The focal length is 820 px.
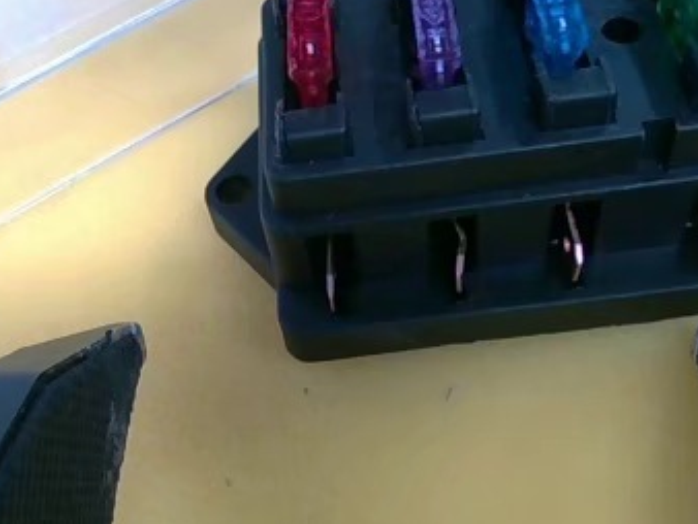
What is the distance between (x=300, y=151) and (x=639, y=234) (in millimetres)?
44

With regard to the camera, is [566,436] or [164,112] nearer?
[566,436]

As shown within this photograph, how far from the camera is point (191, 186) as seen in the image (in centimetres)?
13.4

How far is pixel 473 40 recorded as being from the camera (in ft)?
0.34

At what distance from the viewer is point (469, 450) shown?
103mm

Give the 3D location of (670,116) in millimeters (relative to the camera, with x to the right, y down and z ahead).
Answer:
(37, -17, 93)

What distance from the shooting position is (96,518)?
0.08 metres

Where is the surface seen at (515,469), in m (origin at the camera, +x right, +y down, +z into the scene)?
(0.021, 0.026, 0.100)

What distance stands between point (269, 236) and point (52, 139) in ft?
0.21

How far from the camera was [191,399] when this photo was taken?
11.2 centimetres

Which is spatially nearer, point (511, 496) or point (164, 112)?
point (511, 496)

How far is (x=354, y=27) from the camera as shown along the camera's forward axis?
0.11m

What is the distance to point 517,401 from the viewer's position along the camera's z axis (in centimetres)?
10.6

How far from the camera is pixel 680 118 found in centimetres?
9.3

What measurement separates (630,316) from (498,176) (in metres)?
0.03

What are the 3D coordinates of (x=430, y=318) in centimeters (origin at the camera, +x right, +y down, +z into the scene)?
(1.0, 0.7, 10.5)

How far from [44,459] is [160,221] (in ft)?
0.21

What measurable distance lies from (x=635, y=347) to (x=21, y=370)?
76 millimetres

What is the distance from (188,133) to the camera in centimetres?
14.0

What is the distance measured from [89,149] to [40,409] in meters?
0.08
